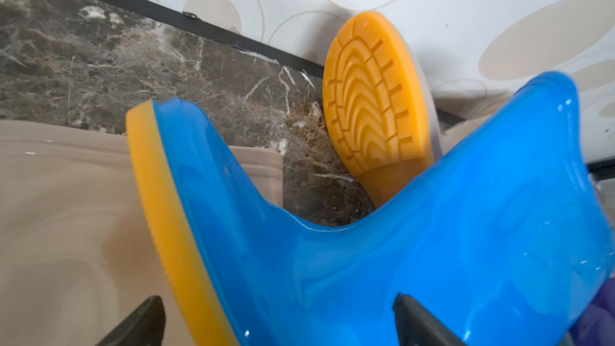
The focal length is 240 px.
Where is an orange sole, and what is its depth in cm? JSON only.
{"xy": [373, 97], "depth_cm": 18.8}
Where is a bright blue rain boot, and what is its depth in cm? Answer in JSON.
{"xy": [493, 240], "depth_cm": 14.9}
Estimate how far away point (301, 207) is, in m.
0.209
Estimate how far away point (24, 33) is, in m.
0.166
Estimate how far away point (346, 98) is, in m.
0.210
